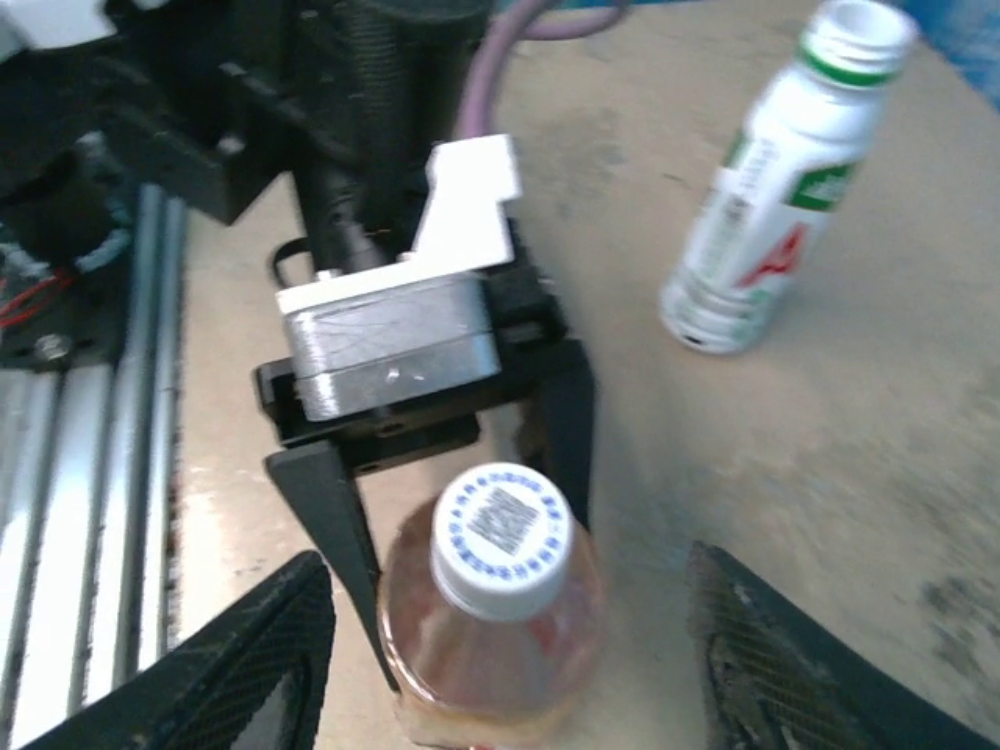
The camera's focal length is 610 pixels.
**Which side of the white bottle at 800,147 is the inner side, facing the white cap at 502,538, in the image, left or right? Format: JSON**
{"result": "left"}

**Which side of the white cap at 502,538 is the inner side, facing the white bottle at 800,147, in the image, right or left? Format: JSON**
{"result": "right"}

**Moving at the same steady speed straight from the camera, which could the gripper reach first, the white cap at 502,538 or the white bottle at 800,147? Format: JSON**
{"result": "the white cap"}

